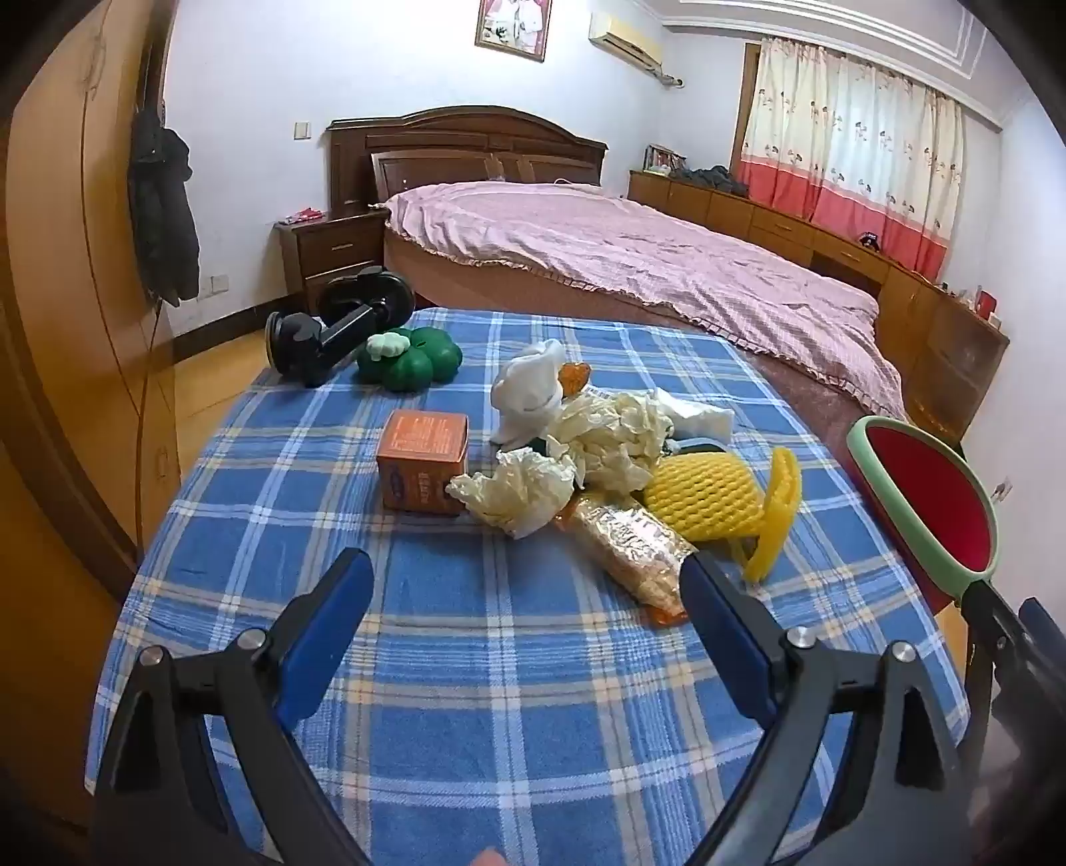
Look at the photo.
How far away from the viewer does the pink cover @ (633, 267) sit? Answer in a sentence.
It's roughly 1.004 m from the lens.
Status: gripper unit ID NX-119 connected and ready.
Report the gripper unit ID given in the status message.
The gripper unit ID is NX-119.
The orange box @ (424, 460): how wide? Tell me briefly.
Looks like 0.051 m.
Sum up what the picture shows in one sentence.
A gripper faces a cluttered table with a plaid cloth in a bedroom.
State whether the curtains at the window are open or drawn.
Drawn
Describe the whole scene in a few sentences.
A table covered with a blue plaid cloth holds a small orange box, crumpled pale paper, a wrapped package, yellow foam netting, a green lobed object and a black mount. Behind it is a bedroom with a dark wooden bed under a pink cover, wooden cabinets and a curtained window. Dark gripper jaws reach in from the bottom of the view.
